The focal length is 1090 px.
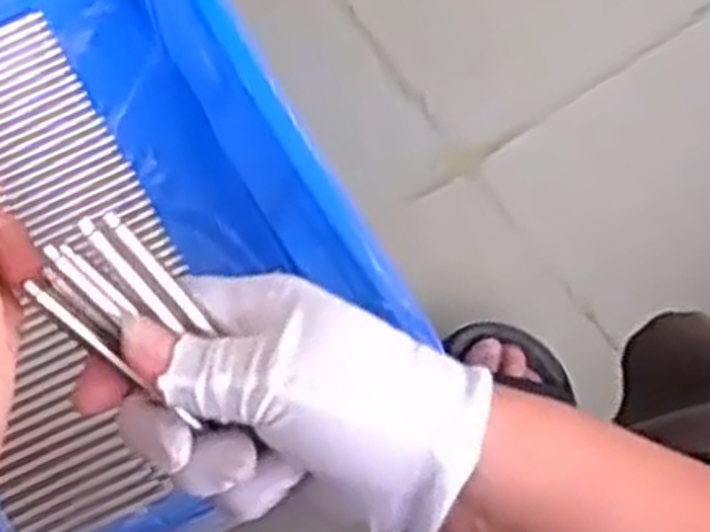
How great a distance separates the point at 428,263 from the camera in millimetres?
989

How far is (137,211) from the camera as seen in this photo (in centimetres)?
75.7

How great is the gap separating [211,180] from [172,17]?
0.120 metres

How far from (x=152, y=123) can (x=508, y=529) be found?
529 millimetres

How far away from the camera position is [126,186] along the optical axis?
2.494 feet

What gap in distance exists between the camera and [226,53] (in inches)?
29.03

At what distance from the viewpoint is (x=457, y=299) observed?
3.221ft

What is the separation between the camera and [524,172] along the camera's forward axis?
974mm

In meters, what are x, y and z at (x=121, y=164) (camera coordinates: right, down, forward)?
(-0.167, -0.073, 0.767)

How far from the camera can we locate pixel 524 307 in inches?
38.24

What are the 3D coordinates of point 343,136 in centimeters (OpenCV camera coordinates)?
(-1.8, -11.3, 100.0)

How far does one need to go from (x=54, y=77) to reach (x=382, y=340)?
0.497 meters

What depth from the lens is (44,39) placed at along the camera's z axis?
768 mm

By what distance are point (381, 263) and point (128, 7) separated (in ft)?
0.955

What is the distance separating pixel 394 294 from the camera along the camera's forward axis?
694mm

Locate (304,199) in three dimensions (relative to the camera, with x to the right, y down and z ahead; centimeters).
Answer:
(-3.7, -4.2, 73.0)
